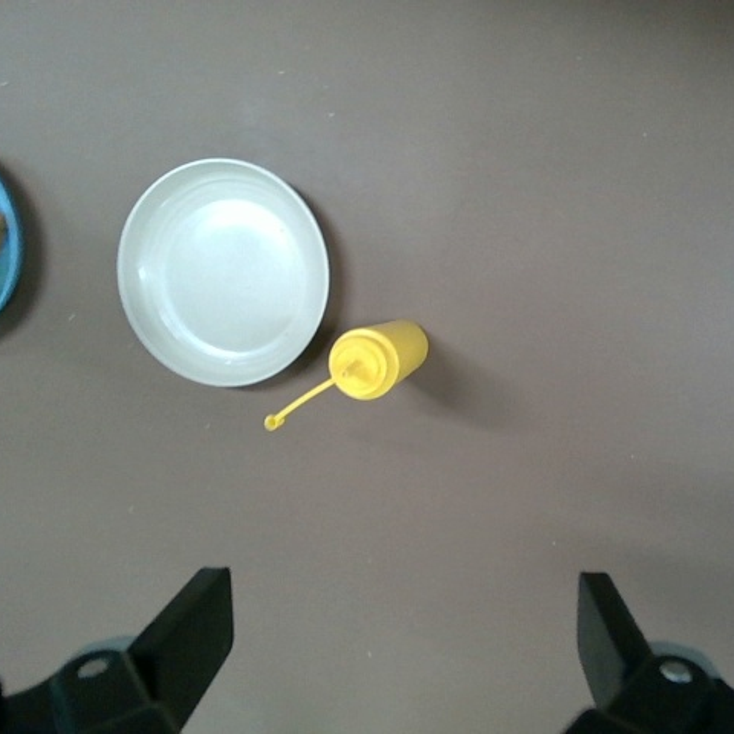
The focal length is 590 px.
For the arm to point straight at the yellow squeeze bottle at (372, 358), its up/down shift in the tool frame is 4.1 cm up.
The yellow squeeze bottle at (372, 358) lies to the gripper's left.
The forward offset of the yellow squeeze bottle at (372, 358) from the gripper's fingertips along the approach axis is 22.4 cm.
